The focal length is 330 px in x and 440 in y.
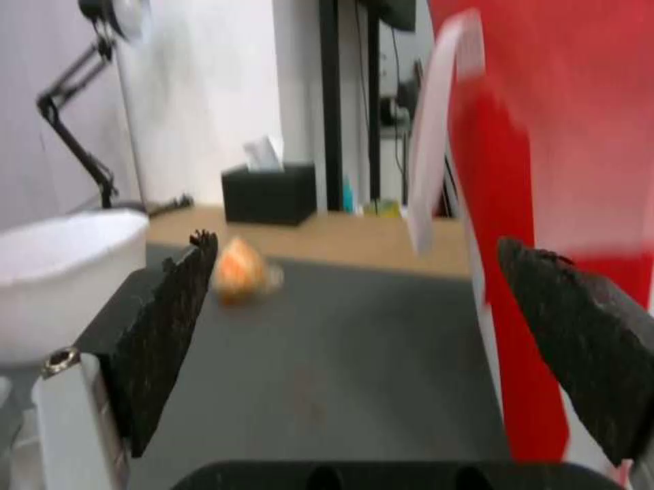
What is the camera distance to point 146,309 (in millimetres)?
82

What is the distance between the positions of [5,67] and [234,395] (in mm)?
1304

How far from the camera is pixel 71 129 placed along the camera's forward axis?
1.001 meters

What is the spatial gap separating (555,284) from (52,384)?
4.83 inches

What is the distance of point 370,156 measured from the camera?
1477 mm

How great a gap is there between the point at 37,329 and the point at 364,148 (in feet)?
4.012

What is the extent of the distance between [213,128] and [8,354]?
0.637 m

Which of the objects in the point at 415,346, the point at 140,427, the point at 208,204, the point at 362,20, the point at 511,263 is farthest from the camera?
the point at 362,20

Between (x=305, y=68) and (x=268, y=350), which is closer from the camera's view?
(x=268, y=350)

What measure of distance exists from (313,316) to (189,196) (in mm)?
711

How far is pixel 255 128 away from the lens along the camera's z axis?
885 millimetres

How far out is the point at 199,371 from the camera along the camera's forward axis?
376mm

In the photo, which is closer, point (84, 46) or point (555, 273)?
point (555, 273)

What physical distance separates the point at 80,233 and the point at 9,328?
0.636 ft

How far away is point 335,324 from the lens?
17.17 inches

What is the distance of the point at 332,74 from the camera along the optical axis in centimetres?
91.6

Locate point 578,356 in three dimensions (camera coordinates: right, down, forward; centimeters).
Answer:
(6.5, 2.2, 8.5)

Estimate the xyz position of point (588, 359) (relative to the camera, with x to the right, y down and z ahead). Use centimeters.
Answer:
(6.5, 2.2, 8.2)

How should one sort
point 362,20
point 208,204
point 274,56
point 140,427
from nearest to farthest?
point 140,427
point 274,56
point 208,204
point 362,20

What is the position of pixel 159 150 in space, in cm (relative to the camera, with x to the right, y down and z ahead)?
(-52.4, -21.7, 101.7)

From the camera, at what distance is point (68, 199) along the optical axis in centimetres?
107.1

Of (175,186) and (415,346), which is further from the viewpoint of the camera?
(175,186)

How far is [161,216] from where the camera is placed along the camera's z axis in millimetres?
915
